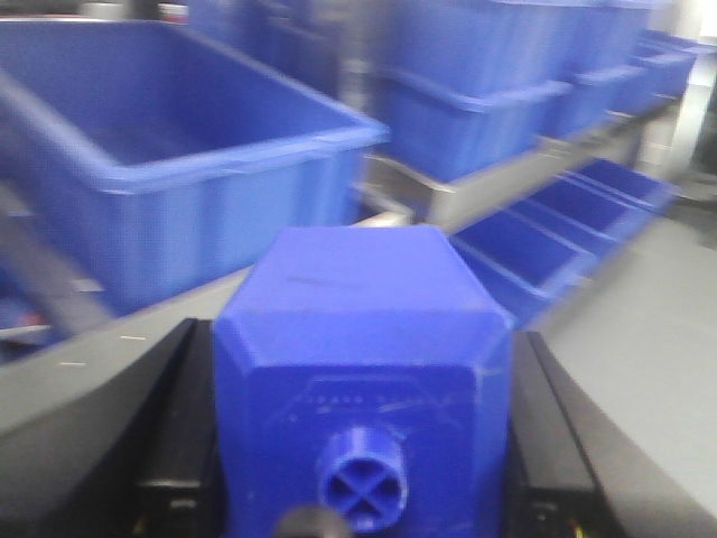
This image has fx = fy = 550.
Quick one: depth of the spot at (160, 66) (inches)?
36.1 in
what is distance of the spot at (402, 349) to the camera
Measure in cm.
7.8 cm
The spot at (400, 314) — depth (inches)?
3.3 in
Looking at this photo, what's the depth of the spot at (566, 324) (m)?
1.988 m
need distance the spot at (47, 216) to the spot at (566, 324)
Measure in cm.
179.8 cm
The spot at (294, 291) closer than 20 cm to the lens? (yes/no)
Yes
